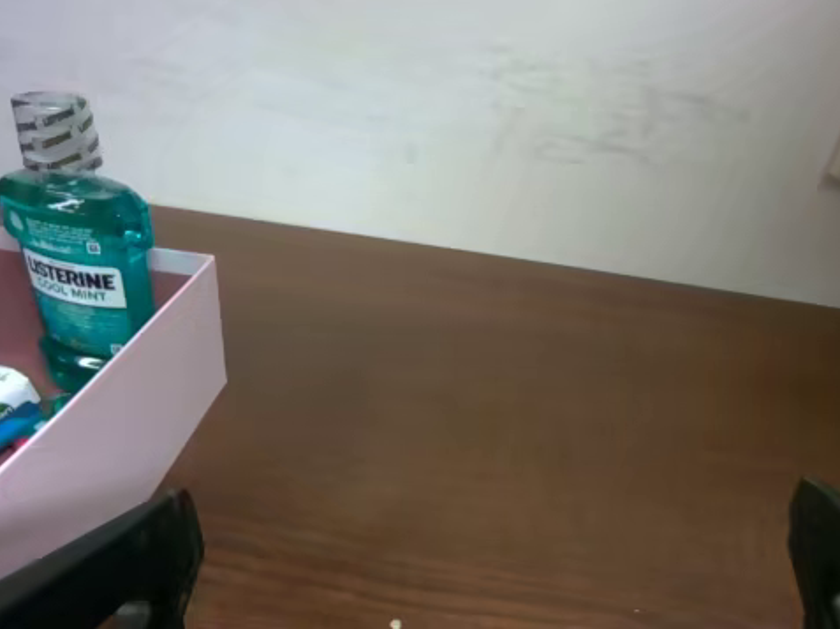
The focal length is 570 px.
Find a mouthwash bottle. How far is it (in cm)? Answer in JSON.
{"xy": [74, 215], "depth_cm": 28.2}
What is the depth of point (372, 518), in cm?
30.1
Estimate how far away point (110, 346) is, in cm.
32.1
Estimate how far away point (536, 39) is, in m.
0.52
